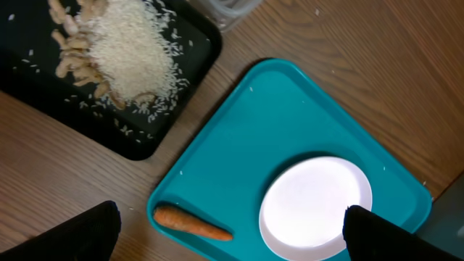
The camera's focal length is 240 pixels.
end effector tip to the white plate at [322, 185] distance (cm):
31.7
the tray at [279, 124] distance from viewpoint (cm):
33.9
the tray at [279, 124] horizontal side vs hand:
right
